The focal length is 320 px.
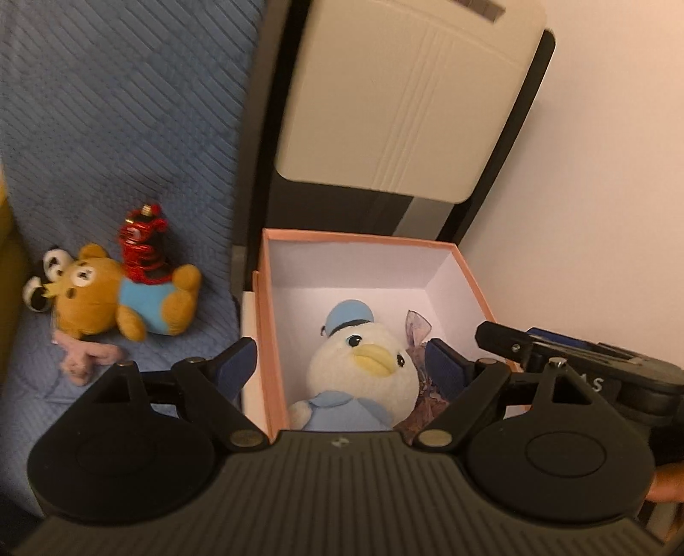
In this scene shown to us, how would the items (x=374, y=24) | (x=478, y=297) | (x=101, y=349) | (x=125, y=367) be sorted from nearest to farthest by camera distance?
(x=125, y=367) < (x=374, y=24) < (x=101, y=349) < (x=478, y=297)

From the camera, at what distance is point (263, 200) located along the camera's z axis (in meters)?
0.381

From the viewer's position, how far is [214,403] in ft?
0.239

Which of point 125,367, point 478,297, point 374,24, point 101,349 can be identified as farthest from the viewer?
point 478,297

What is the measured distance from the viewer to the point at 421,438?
0.206 ft

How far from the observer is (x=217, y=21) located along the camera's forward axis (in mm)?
204

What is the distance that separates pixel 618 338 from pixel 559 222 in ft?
0.689

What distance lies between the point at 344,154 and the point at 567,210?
0.362 meters

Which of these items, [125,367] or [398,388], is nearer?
[125,367]

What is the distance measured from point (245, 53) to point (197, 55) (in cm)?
4.8

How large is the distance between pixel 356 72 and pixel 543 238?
0.396m

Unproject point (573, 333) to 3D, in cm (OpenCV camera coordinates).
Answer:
(34.9, 8.3, 39.6)

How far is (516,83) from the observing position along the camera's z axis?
0.322 m

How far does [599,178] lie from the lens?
13.75 inches

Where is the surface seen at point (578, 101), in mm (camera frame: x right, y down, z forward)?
(384, -295, 361)

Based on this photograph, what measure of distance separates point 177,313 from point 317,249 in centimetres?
20.6

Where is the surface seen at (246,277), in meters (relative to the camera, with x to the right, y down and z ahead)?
(-0.149, -0.004, 0.462)

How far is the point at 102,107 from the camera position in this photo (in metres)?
0.231

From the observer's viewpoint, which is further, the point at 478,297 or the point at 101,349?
the point at 478,297

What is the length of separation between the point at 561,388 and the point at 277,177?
1.194 feet

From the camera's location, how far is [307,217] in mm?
936

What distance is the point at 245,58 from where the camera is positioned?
24.1cm

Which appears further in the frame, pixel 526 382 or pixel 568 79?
pixel 568 79
